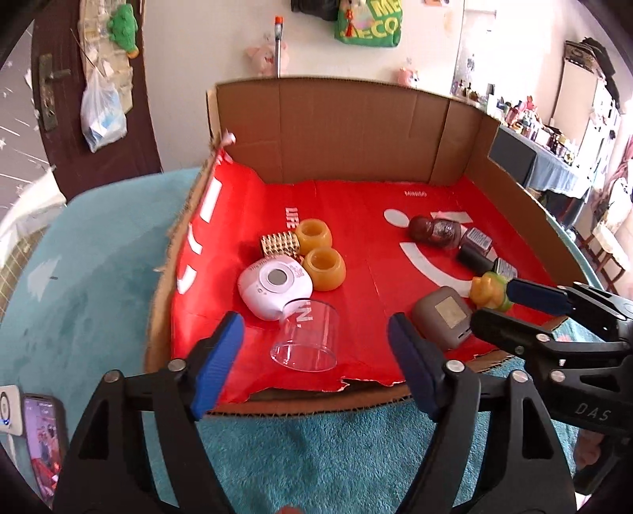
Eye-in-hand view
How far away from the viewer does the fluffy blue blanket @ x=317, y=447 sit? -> Close to 11.5 centimetres.
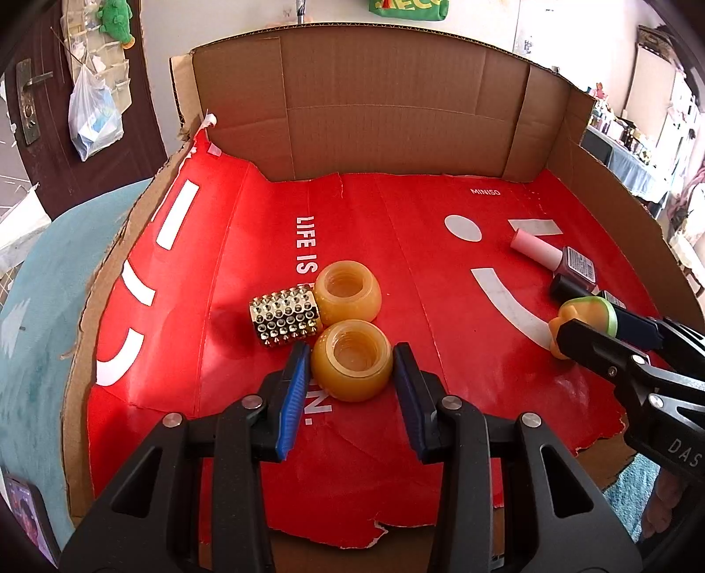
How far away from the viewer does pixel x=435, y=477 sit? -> Close to 9.0 centimetres.
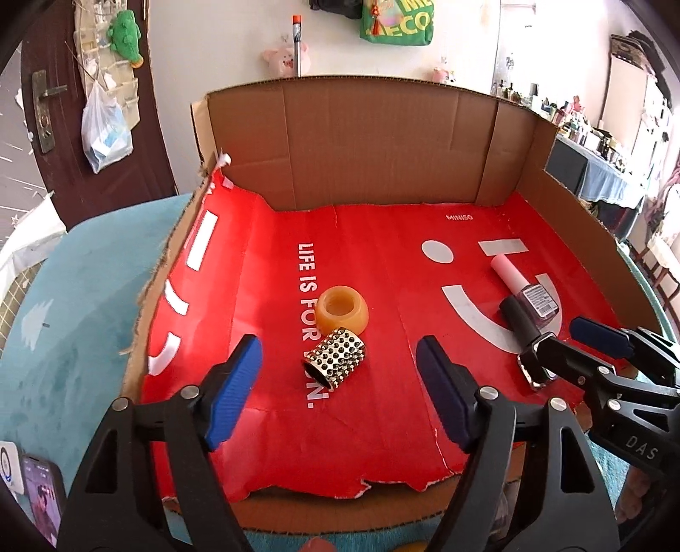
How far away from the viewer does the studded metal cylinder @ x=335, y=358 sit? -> Close to 13.5 centimetres.
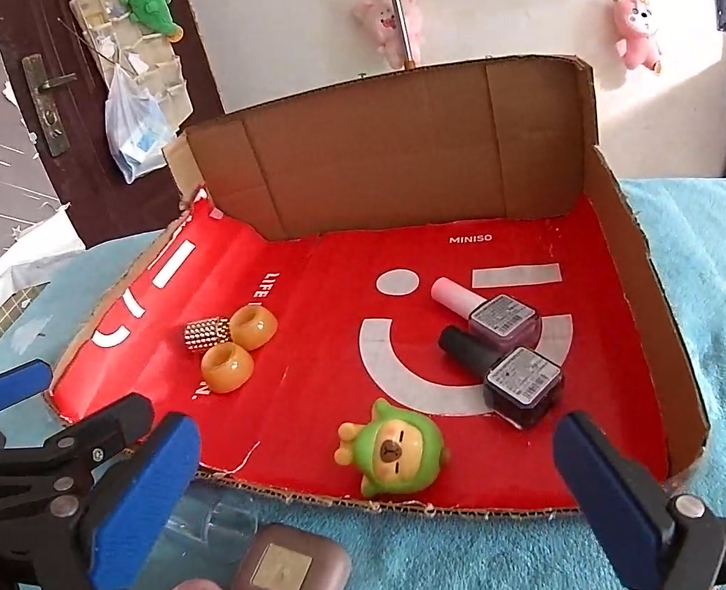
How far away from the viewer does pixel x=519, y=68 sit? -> Close to 26.6 centimetres.
